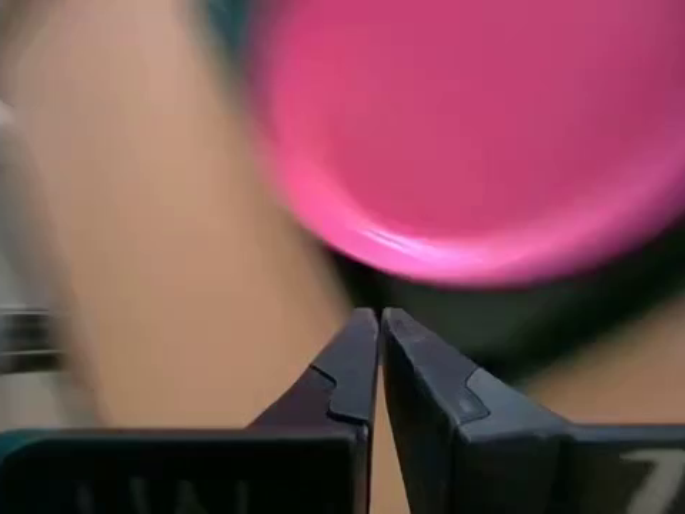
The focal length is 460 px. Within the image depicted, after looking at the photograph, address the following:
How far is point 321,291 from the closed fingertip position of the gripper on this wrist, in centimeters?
19.1

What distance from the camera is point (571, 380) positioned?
0.745 ft

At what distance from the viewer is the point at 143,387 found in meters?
0.366

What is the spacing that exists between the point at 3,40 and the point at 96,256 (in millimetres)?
368

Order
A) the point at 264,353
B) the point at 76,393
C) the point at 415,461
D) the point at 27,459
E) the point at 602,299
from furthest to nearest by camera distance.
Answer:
the point at 76,393 > the point at 264,353 > the point at 602,299 > the point at 415,461 > the point at 27,459

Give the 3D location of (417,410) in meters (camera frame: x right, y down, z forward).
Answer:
(0.012, 0.025, 0.077)

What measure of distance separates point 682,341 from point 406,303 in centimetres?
13.3

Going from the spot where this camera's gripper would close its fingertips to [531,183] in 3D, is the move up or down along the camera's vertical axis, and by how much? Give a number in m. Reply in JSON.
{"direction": "up", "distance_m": 0.055}

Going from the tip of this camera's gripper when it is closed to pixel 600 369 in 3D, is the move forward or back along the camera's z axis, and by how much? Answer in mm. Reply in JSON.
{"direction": "forward", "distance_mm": 114}

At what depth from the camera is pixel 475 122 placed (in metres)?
0.245

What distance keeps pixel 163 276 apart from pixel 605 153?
31.3cm

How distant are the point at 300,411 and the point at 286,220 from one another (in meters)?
0.267

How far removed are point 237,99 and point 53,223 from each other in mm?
236

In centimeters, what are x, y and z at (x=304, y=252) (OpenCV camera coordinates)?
(-2.5, -0.3, 31.1)

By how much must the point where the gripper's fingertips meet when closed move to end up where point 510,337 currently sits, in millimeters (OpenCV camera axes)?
(76, 23, 132)

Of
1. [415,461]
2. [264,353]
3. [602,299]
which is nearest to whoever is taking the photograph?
[415,461]

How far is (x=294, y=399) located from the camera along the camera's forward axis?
2.56 inches

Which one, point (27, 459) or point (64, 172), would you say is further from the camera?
point (64, 172)

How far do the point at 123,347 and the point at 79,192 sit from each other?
0.524 feet

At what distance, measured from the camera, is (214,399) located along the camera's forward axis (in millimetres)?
328

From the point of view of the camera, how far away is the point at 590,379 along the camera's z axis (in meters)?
0.224

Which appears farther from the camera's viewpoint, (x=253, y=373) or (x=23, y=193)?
(x=23, y=193)

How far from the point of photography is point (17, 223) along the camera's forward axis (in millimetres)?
476

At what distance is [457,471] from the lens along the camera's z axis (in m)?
0.060

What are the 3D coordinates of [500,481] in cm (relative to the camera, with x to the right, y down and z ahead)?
(1.7, 2.4, 4.9)

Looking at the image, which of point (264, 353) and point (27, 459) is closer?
point (27, 459)

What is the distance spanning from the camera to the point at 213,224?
1.156ft
